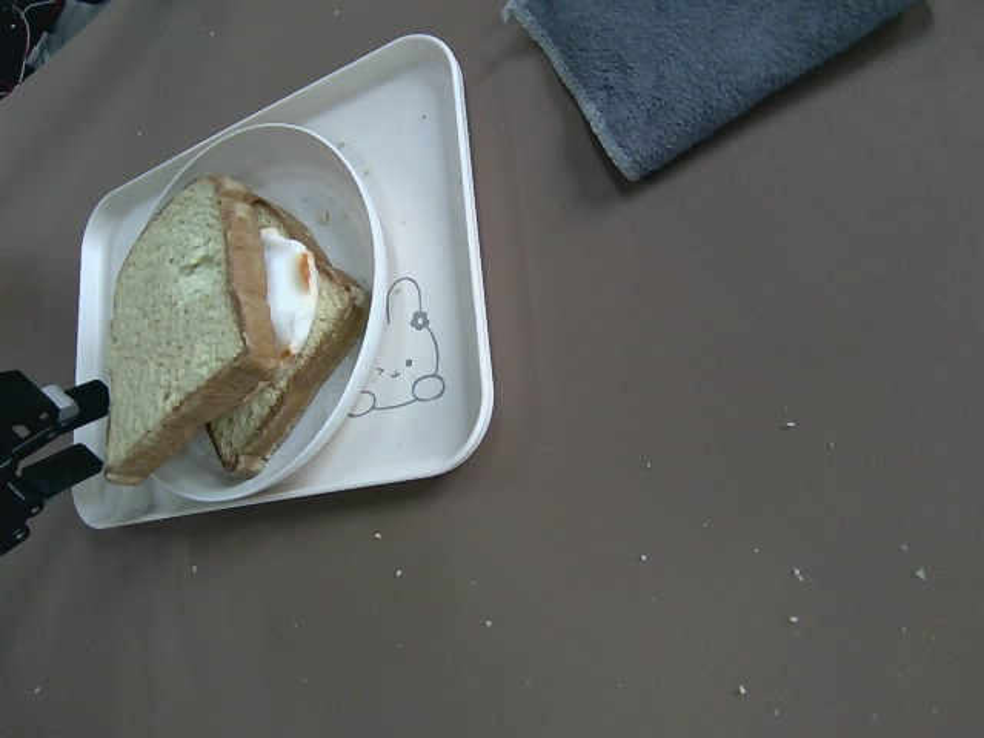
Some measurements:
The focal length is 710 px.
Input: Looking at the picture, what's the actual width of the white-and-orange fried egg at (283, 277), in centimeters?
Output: 2.5 centimeters
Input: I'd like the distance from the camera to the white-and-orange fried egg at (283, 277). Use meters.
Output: 0.342 meters
